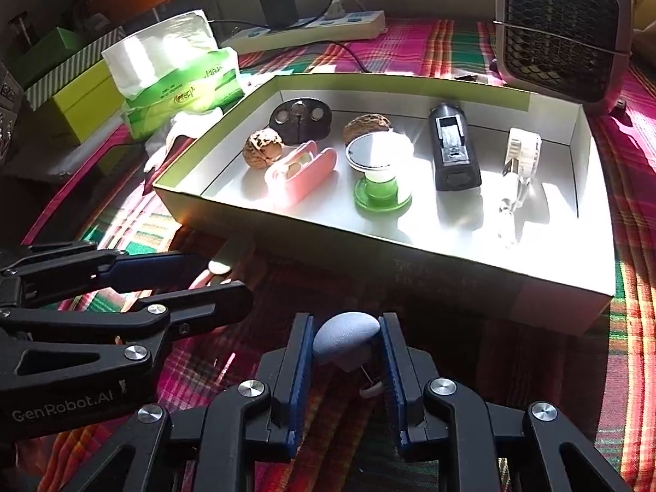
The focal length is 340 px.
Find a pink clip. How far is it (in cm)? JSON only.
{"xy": [300, 171], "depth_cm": 18.9}
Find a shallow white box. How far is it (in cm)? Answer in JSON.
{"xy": [203, 184], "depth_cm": 21.8}
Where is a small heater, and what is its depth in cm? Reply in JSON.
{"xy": [564, 11], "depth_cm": 16.4}
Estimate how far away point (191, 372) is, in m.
0.141
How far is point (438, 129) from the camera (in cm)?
18.6
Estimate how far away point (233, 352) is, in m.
0.145
